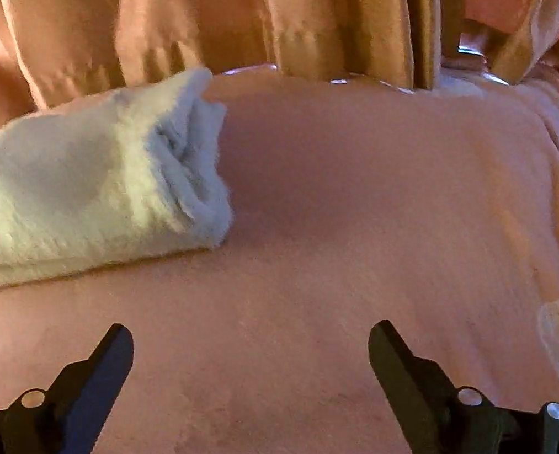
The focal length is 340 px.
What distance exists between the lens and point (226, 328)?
18.4 centimetres

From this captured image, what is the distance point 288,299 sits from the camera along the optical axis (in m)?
0.195

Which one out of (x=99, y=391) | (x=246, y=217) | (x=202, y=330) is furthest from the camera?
(x=246, y=217)

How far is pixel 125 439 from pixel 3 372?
0.372 feet

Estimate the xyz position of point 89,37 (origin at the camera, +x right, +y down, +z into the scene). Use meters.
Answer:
(-0.281, -0.294, 0.401)

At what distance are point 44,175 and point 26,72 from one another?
14.34 inches

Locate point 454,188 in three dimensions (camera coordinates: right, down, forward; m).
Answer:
(0.146, -0.033, 0.255)

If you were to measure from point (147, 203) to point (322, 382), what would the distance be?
13.8 cm

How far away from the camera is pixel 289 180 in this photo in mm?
279

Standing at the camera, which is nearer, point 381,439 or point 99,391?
point 99,391

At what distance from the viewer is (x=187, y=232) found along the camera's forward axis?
7.93 inches

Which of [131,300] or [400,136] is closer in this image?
[131,300]

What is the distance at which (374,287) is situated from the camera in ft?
0.642

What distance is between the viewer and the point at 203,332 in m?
0.183

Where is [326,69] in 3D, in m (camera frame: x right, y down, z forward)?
(0.070, -0.225, 0.450)

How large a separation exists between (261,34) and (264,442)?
534mm

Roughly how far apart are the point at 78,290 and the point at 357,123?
30.3cm

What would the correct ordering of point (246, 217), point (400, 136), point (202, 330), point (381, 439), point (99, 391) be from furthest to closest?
point (400, 136), point (246, 217), point (202, 330), point (381, 439), point (99, 391)

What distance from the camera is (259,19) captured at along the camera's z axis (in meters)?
0.459

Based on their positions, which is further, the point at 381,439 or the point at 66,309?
the point at 66,309

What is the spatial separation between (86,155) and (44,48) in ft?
1.128

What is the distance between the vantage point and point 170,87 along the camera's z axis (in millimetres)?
280

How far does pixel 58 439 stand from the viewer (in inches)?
2.15
